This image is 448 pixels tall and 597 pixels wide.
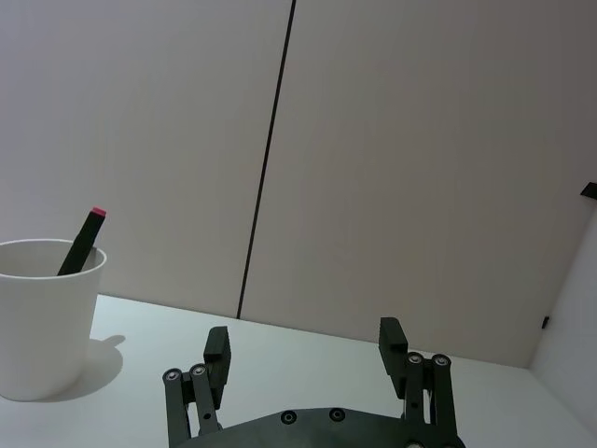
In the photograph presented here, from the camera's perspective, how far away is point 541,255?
47.1 cm

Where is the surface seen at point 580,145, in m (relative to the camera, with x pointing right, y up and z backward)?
(0.330, 0.092, -0.422)

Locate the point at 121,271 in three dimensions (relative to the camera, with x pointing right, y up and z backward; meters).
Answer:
(-0.233, -0.063, -0.490)

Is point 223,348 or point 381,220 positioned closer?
point 223,348

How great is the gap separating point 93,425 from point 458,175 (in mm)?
447

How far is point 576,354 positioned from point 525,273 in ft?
0.36

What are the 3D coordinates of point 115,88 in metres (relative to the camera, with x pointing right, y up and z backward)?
(-0.204, 0.154, -0.412)

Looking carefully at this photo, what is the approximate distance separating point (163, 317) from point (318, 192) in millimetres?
248

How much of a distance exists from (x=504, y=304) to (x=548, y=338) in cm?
8.0

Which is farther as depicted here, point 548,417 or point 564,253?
point 564,253

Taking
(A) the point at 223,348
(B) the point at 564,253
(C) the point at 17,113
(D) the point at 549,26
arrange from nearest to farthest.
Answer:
1. (A) the point at 223,348
2. (D) the point at 549,26
3. (C) the point at 17,113
4. (B) the point at 564,253

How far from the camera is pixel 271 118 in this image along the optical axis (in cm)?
42.3

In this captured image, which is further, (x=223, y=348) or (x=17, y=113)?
(x=17, y=113)

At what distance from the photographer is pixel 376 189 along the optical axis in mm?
447

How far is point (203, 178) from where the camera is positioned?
0.45m

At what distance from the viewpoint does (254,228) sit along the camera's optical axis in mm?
472

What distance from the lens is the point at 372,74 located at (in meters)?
0.40

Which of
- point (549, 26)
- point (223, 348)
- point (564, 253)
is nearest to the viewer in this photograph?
point (223, 348)

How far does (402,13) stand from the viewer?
38.1cm

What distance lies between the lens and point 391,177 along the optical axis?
1.450 ft

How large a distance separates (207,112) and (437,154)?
272mm

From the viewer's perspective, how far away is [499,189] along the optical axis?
17.43 inches

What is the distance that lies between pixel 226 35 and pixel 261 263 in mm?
273
